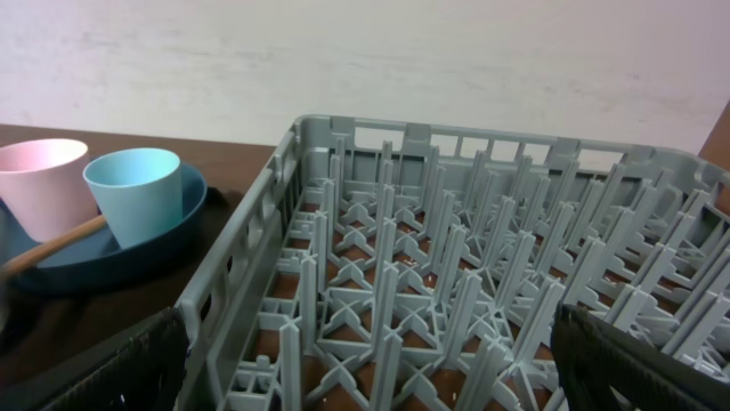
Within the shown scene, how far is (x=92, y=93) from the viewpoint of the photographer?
1.907 feet

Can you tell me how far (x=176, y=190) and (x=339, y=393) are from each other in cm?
22.6

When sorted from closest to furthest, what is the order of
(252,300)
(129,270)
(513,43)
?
(252,300)
(129,270)
(513,43)

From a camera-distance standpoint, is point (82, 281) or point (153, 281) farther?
point (153, 281)

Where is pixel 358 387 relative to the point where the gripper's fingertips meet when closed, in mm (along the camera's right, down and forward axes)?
(-2, 88, 152)

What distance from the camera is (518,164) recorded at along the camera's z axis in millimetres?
429

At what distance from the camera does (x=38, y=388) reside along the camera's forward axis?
2.43 inches

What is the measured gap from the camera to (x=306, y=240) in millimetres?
386

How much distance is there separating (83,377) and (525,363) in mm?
275

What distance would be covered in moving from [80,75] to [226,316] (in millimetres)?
560

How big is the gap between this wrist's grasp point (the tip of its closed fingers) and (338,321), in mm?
197

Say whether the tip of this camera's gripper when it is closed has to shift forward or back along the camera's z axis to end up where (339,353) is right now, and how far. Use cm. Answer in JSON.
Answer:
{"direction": "forward", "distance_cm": 16.7}

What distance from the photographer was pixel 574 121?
57.5 cm

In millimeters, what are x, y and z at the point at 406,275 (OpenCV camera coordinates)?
(41, 65, 336)

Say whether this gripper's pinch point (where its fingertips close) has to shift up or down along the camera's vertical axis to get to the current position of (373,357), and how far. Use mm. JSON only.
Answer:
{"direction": "down", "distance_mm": 75}

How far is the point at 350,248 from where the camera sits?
14.79 inches

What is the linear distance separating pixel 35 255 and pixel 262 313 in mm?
169

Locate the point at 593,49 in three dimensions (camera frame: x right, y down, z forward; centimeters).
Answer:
(33.2, -22.1, 52.5)

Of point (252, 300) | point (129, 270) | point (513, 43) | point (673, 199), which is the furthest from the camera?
point (513, 43)

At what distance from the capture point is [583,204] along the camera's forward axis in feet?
1.284

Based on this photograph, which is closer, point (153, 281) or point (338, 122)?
point (153, 281)

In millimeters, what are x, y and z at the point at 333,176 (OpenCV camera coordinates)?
(-32, -31, 420)

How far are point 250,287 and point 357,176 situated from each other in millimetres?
223

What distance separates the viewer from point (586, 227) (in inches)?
15.96

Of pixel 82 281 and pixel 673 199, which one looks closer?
pixel 82 281

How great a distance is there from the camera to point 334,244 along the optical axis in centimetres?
38.0

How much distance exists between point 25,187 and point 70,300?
10.4 centimetres
